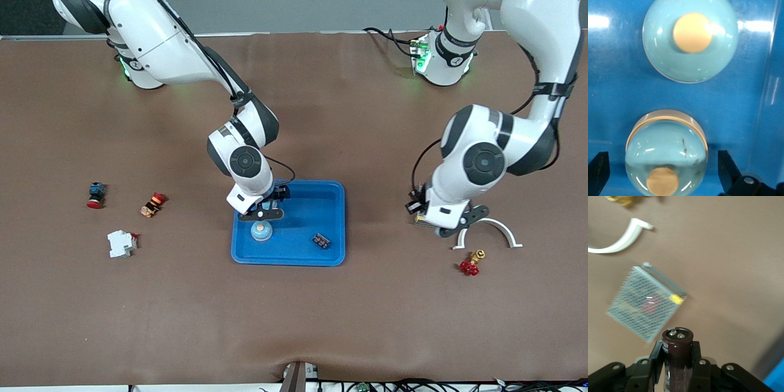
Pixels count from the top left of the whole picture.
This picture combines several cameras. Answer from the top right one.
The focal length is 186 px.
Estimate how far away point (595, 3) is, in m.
0.132
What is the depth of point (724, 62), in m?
0.109
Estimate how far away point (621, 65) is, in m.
0.141
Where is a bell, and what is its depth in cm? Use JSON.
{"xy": [689, 33], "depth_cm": 9.2}
